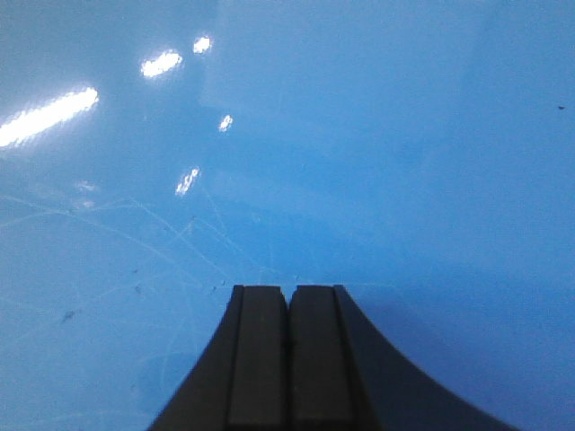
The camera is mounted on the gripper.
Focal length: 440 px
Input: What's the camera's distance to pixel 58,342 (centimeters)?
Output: roughly 14.9 cm
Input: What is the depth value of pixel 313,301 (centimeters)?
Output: roughly 10.0 cm
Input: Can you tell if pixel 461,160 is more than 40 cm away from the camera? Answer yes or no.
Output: no
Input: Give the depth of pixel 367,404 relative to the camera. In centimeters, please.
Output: roughly 6.7 cm
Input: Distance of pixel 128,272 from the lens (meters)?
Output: roughly 0.158 m
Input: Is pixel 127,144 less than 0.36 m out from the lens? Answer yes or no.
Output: yes
